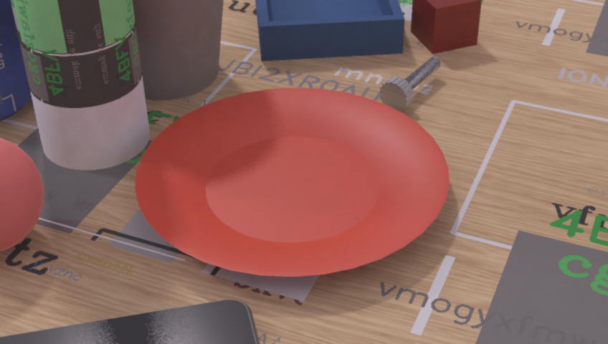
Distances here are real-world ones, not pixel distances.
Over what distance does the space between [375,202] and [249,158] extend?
76mm

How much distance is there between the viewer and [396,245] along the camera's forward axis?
1.457 feet

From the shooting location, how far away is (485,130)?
1.784 feet

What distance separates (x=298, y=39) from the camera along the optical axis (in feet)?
1.978

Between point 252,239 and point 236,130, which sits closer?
point 252,239

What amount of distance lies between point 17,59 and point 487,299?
297 millimetres

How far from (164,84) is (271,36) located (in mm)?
78

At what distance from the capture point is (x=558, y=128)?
54.5cm

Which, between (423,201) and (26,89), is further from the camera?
(26,89)

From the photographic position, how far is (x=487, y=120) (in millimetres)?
552

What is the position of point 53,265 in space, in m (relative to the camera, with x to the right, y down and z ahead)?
(-0.120, 0.045, 0.458)

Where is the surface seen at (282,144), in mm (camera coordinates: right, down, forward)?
(-12, -15, 529)

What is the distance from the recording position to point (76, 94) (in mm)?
490

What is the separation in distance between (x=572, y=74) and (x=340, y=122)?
0.524ft

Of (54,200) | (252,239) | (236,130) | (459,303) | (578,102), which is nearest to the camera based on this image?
(459,303)

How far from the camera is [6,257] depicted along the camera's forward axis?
0.463 m

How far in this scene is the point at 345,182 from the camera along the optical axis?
50.0cm

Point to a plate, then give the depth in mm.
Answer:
(292, 182), 501 mm
